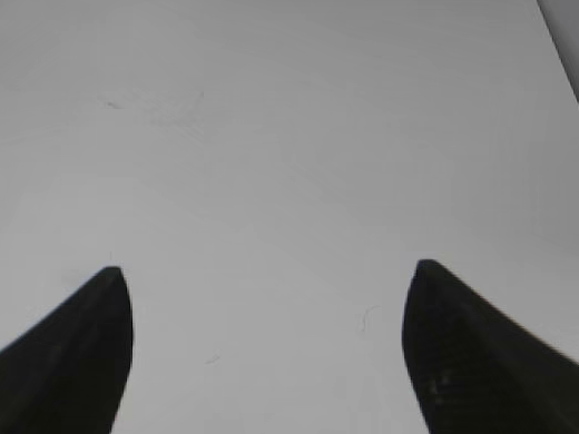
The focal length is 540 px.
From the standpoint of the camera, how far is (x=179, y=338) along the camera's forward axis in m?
0.331

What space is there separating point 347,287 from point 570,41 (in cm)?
35.7

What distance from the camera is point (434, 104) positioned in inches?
18.58

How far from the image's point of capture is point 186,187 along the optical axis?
0.395m

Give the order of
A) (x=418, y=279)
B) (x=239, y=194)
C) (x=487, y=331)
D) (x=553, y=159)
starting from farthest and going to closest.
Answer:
(x=553, y=159) > (x=239, y=194) > (x=418, y=279) > (x=487, y=331)

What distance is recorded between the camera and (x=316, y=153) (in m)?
0.426

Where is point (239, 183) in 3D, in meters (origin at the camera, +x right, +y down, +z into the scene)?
(-0.037, -0.025, 0.402)

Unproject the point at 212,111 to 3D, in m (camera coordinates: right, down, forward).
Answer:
(-0.063, -0.086, 0.440)

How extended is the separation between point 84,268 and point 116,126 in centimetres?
12.6

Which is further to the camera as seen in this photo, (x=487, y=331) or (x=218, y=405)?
(x=218, y=405)

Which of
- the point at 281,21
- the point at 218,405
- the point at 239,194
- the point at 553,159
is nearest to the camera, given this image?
the point at 218,405

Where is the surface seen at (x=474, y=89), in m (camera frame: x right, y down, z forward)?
(0.165, -0.113, 0.487)

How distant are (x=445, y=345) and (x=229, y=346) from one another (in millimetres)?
244

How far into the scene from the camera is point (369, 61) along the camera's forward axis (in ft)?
1.625

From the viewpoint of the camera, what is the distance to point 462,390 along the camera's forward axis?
0.097 metres

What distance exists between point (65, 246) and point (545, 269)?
1.067ft

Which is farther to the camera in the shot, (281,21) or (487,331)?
(281,21)

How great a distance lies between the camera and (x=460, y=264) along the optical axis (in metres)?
0.381

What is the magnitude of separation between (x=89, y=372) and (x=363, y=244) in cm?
30.2

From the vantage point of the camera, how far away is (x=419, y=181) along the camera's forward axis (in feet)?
1.377

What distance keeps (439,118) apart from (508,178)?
2.98 inches

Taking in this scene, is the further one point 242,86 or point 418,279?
point 242,86

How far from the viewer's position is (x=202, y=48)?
0.483 m
